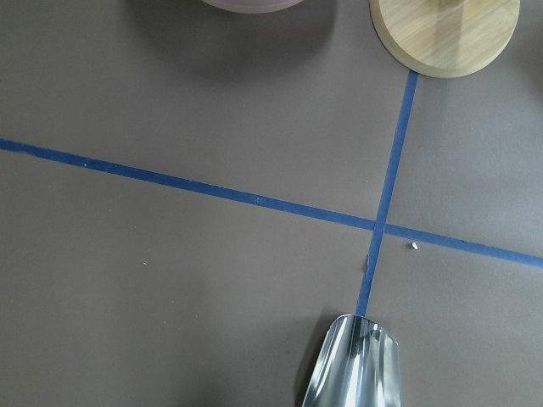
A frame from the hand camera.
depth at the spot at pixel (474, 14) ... 38.1 centimeters.
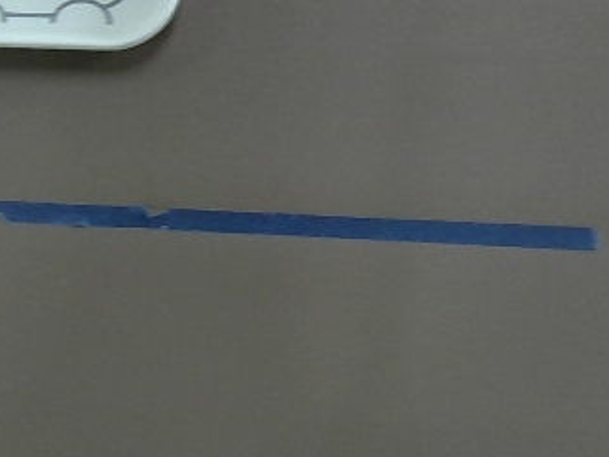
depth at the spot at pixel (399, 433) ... 37.8 centimeters.
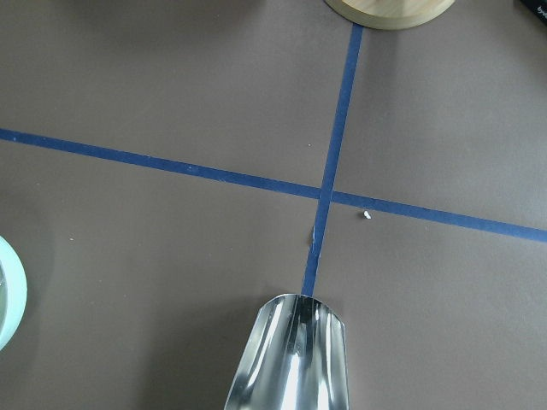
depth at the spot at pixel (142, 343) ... 34.3 centimeters.
